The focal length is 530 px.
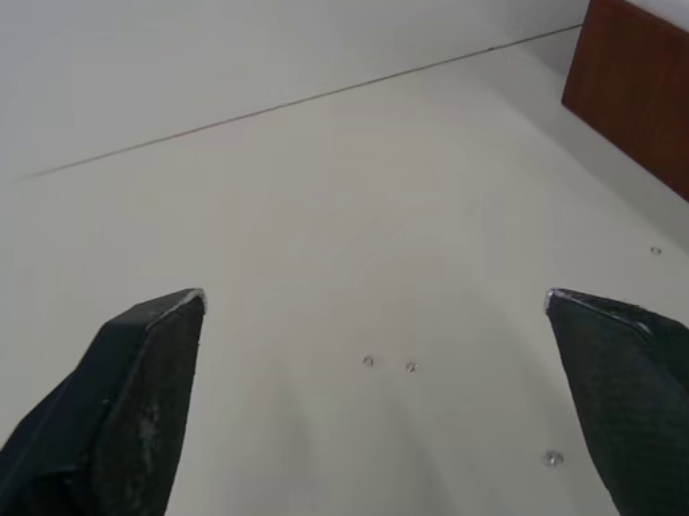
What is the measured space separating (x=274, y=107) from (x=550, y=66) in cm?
13.8

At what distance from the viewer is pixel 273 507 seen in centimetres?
12.9

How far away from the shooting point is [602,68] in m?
0.21

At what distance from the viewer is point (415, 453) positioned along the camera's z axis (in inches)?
5.56

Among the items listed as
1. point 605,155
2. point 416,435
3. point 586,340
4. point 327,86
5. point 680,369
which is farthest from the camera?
point 327,86

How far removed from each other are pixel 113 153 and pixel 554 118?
0.20m

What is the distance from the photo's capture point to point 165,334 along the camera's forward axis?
0.254ft

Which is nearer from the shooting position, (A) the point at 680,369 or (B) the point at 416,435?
(A) the point at 680,369

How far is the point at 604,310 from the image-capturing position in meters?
0.08

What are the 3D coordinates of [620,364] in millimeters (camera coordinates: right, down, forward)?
(40, 15, 78)

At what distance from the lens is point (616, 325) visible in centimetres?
7.9

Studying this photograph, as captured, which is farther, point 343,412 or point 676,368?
point 343,412

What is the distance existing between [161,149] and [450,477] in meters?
0.18

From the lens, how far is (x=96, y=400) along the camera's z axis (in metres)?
0.06

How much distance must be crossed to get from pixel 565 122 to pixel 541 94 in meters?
0.02

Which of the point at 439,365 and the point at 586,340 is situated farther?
the point at 439,365

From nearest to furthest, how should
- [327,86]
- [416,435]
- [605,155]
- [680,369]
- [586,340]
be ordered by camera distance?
[680,369] < [586,340] < [416,435] < [605,155] < [327,86]

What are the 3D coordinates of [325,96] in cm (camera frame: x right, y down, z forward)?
(-0.9, -7.8, 25.6)

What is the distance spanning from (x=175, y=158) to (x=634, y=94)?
0.614ft

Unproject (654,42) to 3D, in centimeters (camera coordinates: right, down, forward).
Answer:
(10.9, -7.6, 18.8)

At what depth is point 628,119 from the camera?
0.684 feet

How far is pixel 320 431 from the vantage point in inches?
5.71
